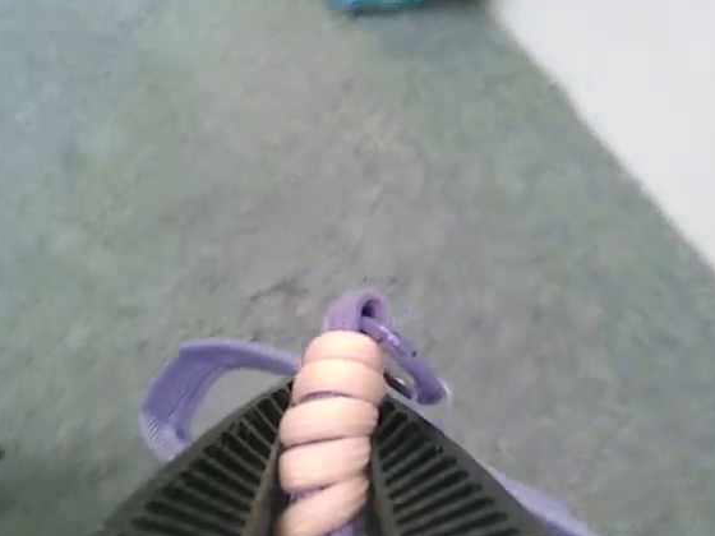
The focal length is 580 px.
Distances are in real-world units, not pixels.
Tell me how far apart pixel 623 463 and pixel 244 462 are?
1.086 feet

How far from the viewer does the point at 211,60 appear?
420 millimetres

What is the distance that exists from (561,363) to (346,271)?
0.504 ft

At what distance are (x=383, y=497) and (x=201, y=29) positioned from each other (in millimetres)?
419

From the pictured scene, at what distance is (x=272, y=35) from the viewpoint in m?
0.45

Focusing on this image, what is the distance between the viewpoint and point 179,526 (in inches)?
3.19

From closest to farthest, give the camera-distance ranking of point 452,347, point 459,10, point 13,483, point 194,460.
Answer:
point 194,460 < point 13,483 < point 452,347 < point 459,10

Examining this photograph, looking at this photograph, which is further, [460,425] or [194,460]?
[460,425]

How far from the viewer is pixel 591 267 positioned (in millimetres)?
425

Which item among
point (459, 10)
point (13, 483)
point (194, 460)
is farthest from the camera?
point (459, 10)

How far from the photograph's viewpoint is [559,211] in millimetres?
442

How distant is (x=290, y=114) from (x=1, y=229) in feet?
0.65

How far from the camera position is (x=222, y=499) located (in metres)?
0.09

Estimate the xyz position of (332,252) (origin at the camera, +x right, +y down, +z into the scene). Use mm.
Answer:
(-16, -10, 374)

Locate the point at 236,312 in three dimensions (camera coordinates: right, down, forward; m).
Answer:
(-0.071, 0.026, 0.339)

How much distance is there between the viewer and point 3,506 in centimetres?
25.9

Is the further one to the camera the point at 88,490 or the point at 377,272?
the point at 377,272

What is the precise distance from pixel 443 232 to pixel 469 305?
0.183ft

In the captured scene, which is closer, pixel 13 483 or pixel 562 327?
pixel 13 483

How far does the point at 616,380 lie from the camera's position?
1.263ft

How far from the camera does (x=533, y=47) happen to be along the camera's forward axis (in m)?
0.50

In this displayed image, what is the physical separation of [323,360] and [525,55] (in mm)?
478

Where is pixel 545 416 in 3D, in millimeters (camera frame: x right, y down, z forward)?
(117, 92, 361)
